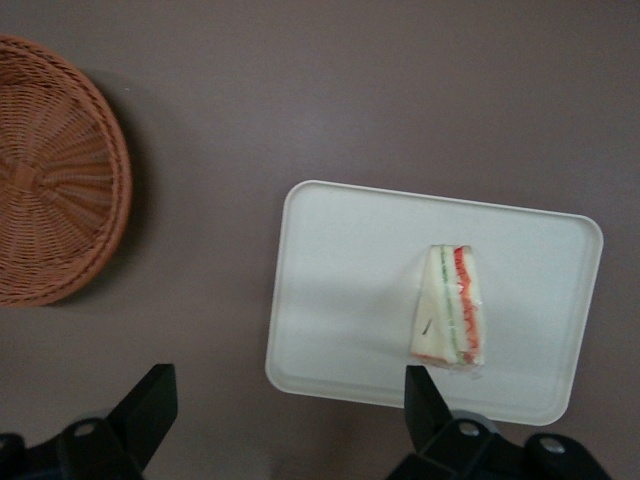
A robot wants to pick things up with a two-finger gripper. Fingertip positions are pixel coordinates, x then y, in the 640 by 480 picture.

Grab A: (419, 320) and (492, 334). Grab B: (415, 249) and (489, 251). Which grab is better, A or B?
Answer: A

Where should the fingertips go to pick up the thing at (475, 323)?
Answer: [[418, 312], [492, 319]]

